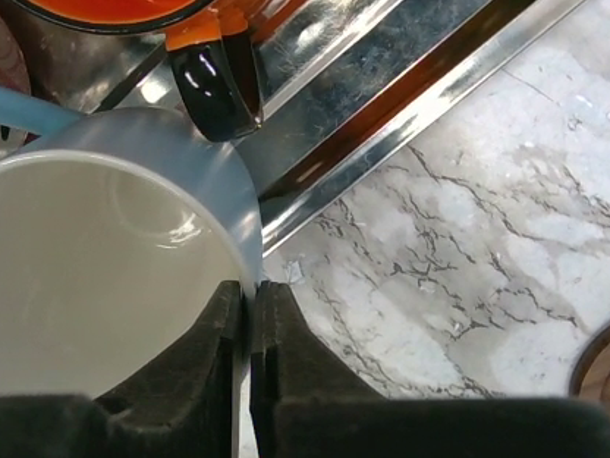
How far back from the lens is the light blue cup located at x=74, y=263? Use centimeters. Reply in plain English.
The camera is separated from the light blue cup located at x=74, y=263 by 18.2 cm.
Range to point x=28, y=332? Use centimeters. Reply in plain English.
The distance from the camera to point x=28, y=332 is 16.3 cm.
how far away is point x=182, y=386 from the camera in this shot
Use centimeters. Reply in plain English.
The camera sees point x=182, y=386 at a depth of 8.1 cm.
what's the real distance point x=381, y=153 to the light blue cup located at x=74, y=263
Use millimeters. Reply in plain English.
Between point x=381, y=153 and the light blue cup located at x=74, y=263, the distance is 116 mm.
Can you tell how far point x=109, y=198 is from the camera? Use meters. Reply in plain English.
Point x=109, y=198 appears at a camera distance of 0.196 m.
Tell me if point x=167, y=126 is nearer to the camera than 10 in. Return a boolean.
true
